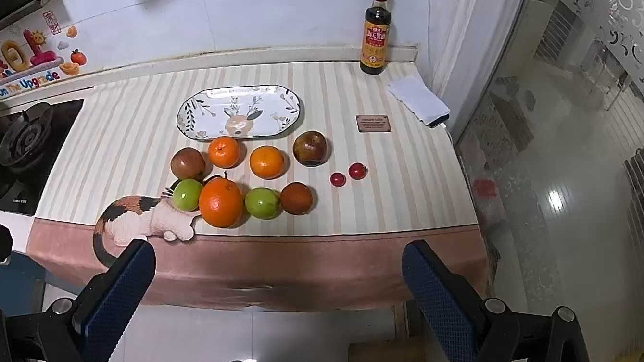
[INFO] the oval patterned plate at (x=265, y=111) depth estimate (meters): 0.657
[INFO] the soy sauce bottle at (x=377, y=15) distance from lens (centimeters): 59.1
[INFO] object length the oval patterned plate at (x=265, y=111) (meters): 0.276
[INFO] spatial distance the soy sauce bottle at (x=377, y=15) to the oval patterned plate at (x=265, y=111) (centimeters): 33.9
